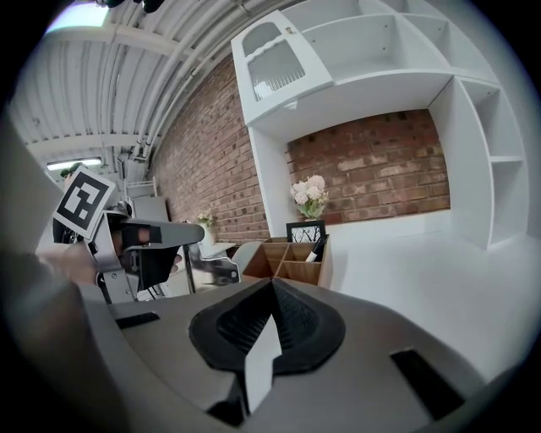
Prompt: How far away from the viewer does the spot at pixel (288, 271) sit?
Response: 28.0 cm.

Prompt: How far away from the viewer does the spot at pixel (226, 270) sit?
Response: 17.7 cm.

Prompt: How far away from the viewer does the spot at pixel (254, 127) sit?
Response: 39.7 cm.

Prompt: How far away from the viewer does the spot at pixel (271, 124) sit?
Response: 40.2 cm.

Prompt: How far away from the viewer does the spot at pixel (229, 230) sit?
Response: 102.5 cm.

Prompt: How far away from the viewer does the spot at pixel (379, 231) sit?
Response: 44.0 cm.

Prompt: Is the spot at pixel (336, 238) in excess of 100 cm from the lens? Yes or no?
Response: No.

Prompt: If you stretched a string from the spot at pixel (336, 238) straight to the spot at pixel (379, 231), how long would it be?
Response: 19.3 cm.

